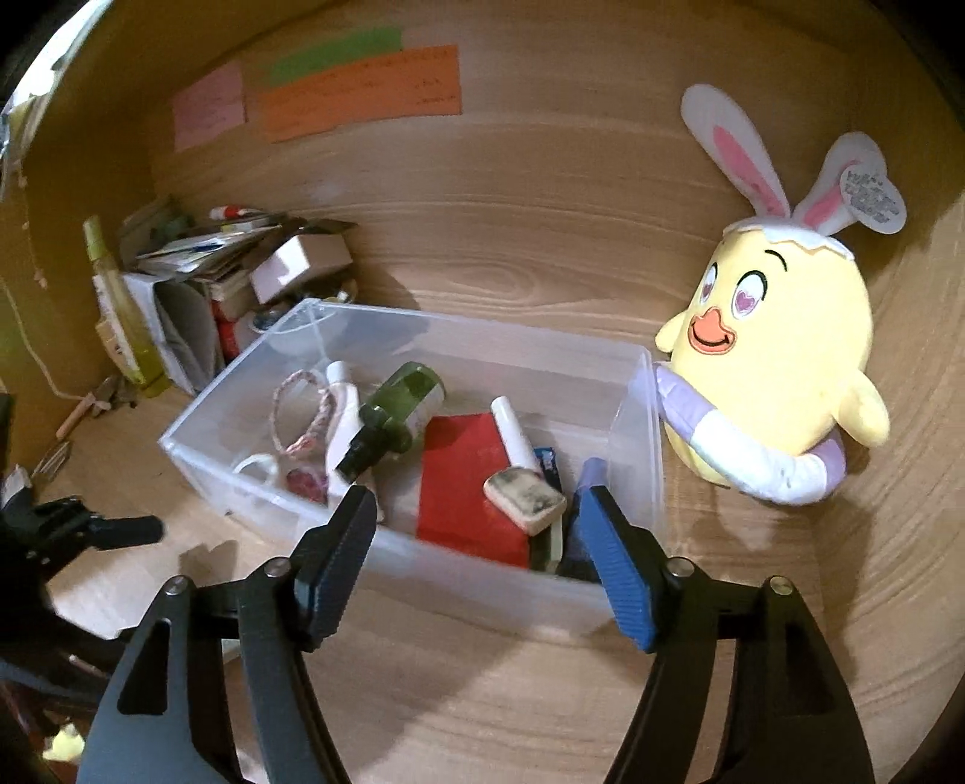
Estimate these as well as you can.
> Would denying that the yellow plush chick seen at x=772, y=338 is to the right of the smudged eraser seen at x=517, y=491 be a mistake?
yes
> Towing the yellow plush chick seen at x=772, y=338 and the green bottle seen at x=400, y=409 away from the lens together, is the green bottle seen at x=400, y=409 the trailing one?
no
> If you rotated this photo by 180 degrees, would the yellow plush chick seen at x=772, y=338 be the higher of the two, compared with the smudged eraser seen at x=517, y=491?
no
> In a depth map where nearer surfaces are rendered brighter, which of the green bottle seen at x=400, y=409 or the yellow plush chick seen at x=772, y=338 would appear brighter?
the yellow plush chick
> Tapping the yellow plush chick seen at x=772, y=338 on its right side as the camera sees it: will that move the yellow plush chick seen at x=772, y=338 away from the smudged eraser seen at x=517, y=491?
no
